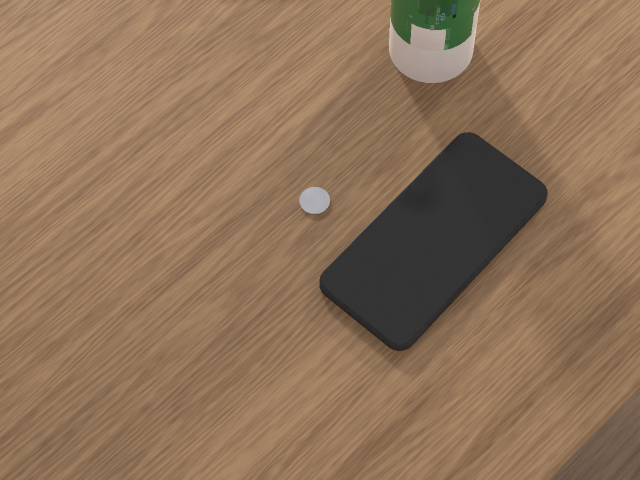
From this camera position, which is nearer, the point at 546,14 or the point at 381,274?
the point at 381,274

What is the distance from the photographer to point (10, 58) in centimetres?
106.0

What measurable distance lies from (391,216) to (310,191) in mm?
59

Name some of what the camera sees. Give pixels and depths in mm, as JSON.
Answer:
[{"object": "coin", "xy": [314, 200], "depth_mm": 1003}]

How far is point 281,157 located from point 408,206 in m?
0.096

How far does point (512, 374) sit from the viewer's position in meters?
0.947

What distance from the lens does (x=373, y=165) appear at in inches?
40.02

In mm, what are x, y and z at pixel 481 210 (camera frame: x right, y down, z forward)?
(107, -20, 990)

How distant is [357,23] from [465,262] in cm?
20.7

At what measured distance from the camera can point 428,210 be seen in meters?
0.991

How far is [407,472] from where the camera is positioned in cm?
91.9

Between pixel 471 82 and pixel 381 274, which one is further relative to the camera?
pixel 471 82

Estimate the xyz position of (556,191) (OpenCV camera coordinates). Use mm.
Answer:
(159, -33, 1005)

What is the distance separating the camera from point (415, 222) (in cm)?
98.7

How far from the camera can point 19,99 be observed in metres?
1.045

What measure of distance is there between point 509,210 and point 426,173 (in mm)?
61

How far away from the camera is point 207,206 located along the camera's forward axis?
1004mm
